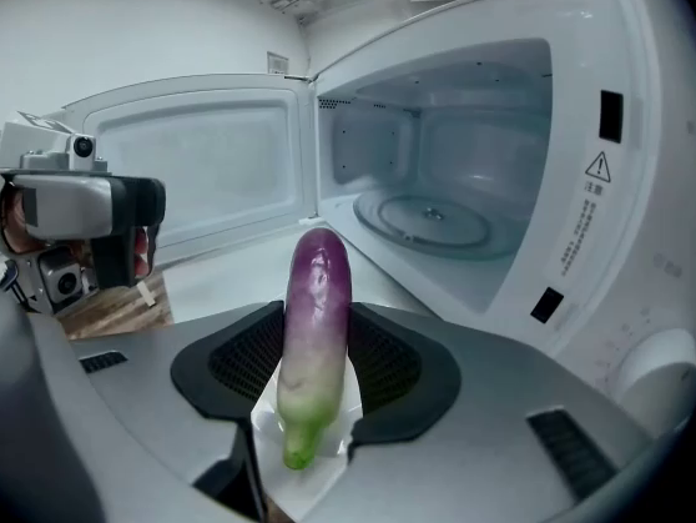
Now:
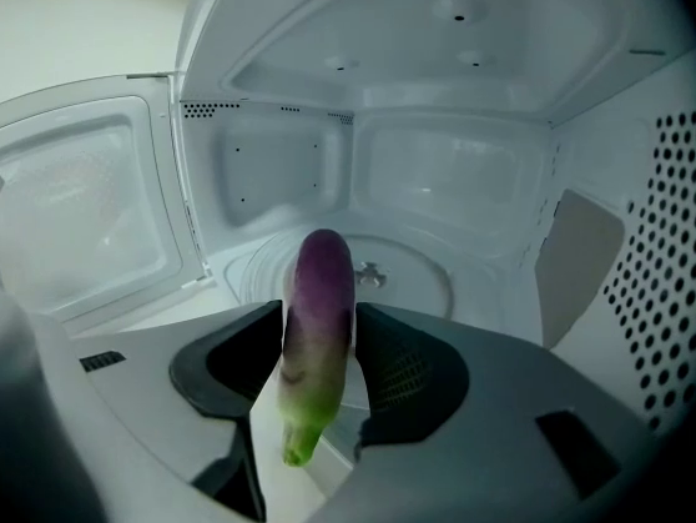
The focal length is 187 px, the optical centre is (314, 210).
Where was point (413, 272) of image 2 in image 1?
[463, 218]
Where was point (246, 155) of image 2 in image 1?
[349, 136]
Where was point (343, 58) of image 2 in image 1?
[419, 76]
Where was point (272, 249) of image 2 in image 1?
[361, 202]
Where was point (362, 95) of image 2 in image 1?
[429, 97]
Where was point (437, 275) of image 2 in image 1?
[479, 221]
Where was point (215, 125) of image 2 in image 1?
[334, 114]
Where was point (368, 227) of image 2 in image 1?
[431, 194]
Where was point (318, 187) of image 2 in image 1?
[393, 165]
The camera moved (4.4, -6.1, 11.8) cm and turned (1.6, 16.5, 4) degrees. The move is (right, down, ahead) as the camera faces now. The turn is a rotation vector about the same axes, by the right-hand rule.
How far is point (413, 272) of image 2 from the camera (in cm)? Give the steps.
Match in image 1: (463, 218)
Lens distortion: too large to triangulate
Depth by eye ≈ 18.5 cm
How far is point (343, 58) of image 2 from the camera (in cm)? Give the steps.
Match in image 1: (419, 76)
Lens distortion: too large to triangulate
Depth by eye ≈ 13.2 cm
